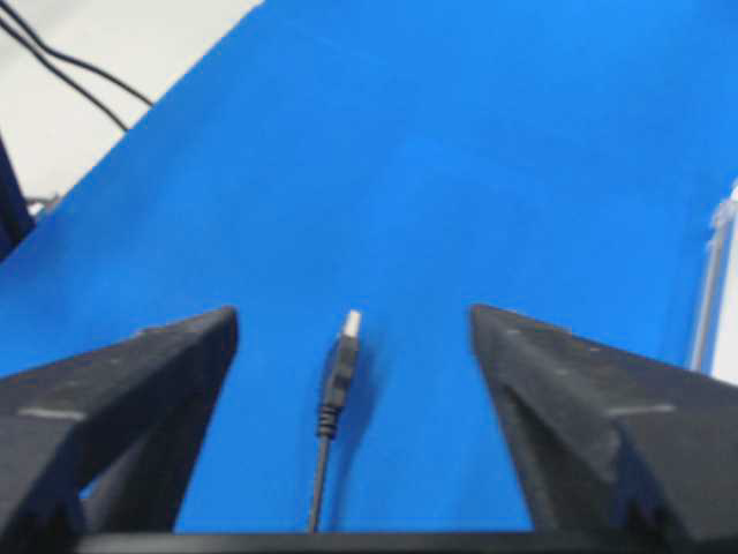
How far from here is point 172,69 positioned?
14.82 inches

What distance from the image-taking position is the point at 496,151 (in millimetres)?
354

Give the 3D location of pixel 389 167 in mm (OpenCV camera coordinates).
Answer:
(11, -54, 341)

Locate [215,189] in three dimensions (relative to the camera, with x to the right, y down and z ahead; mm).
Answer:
(-64, -42, 323)

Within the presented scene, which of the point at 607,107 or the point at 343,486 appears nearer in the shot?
the point at 343,486

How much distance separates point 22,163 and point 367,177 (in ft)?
0.49

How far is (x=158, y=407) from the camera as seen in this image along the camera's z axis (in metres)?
0.11

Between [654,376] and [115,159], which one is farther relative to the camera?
[115,159]

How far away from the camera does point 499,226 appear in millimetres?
326

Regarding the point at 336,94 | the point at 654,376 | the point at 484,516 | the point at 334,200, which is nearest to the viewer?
the point at 654,376

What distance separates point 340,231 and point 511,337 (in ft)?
0.65

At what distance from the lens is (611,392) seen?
0.301 feet

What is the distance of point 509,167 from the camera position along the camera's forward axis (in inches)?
13.71

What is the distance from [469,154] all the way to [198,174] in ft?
0.41

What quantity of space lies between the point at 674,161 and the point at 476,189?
102mm

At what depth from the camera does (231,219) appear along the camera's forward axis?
314mm

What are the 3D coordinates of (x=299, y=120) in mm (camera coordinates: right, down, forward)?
(-31, -79, 353)

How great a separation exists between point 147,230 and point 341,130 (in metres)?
0.10

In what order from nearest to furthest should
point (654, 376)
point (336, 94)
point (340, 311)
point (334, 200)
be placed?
1. point (654, 376)
2. point (340, 311)
3. point (334, 200)
4. point (336, 94)

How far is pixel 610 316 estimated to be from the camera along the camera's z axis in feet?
0.99

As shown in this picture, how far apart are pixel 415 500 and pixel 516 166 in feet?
0.56

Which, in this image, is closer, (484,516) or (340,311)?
(484,516)

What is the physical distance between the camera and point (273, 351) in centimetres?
27.7
